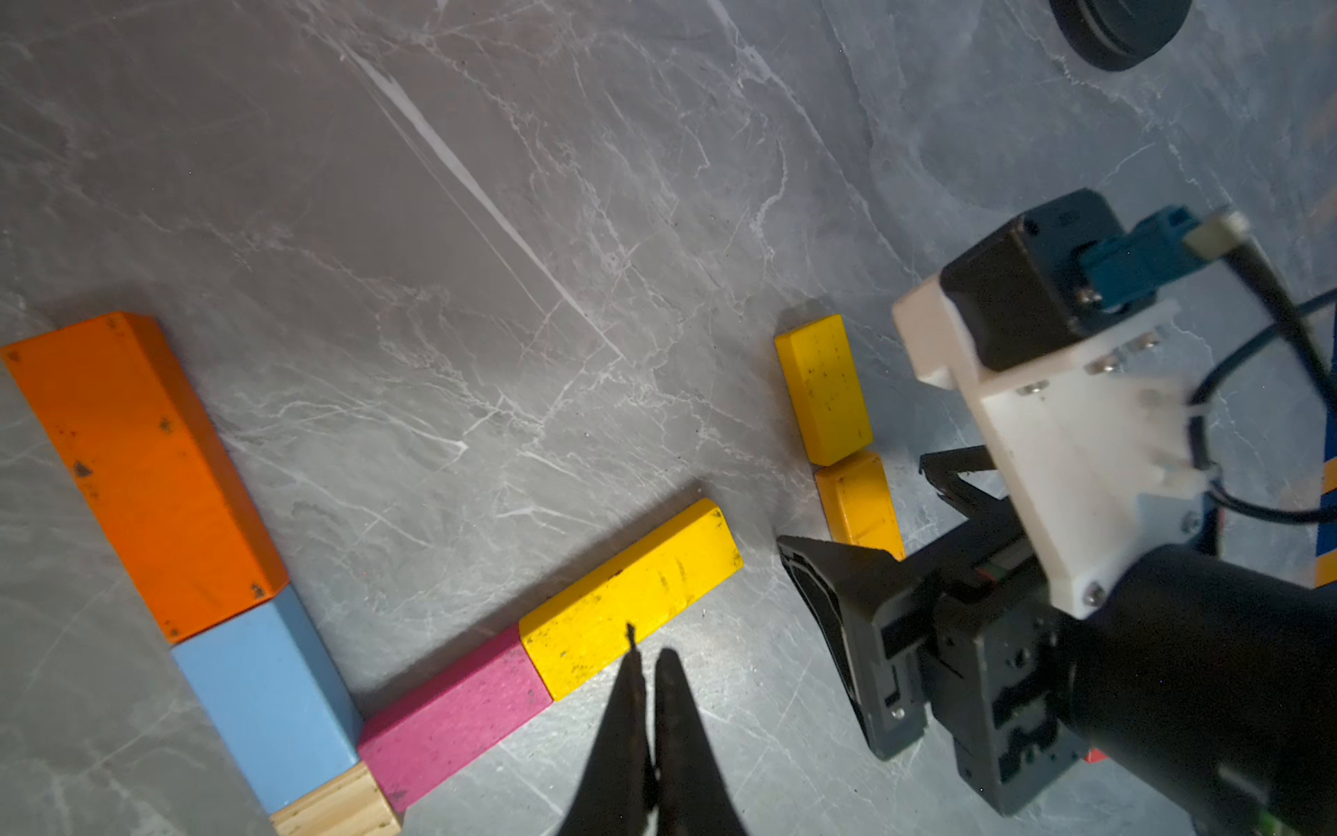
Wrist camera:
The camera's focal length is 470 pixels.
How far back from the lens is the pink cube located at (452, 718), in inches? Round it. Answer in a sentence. The pink cube located at (452, 718) appears at a camera distance of 7 inches.
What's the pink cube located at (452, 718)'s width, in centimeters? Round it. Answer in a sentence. The width across the pink cube located at (452, 718) works out to 3 centimeters.
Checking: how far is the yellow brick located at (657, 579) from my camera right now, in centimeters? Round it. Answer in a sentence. The distance between the lens and the yellow brick located at (657, 579) is 19 centimeters.
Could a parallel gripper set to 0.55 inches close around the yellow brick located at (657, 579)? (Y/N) N
